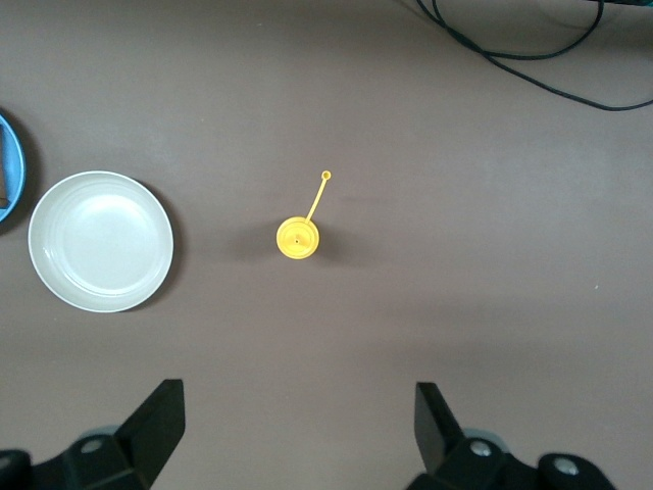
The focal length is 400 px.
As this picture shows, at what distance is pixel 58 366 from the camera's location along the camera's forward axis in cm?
58.6

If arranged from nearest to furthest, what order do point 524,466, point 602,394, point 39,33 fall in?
point 524,466, point 39,33, point 602,394

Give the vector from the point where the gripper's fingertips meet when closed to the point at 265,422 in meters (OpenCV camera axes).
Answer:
(-0.087, 0.212, 0.446)

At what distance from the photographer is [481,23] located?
1.883ft

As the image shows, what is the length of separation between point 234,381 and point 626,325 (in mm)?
626

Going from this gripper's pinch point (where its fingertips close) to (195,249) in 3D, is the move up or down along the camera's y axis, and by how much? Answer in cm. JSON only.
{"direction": "up", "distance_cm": 5.6}

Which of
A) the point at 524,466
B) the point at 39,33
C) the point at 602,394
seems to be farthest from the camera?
the point at 602,394

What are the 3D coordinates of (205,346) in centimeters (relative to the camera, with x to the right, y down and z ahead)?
(-18.6, 15.0, 59.4)

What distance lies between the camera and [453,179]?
1.935 feet

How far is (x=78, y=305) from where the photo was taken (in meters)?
0.557

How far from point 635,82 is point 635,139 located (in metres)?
0.085

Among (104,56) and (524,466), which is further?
(104,56)

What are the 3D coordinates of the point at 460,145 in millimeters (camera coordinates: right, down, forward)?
(196, -151, 587)

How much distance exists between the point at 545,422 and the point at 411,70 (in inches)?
23.17

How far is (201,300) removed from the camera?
0.588 meters

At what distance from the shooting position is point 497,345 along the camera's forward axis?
0.614 metres

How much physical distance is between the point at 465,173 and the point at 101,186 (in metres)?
0.529

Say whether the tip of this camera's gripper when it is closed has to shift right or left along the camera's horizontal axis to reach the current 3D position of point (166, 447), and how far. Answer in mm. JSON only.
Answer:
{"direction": "left", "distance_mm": 45}

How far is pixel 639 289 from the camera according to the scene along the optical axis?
0.620m

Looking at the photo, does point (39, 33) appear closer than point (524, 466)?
No

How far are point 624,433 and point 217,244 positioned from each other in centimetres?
71.9

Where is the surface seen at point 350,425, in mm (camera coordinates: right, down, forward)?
(34, 279, 616)

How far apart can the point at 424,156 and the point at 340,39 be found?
0.686 ft

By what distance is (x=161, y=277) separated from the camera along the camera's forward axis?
565mm

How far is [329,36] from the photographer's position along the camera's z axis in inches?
22.26

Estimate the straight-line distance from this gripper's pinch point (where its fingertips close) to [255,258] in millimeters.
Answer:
435
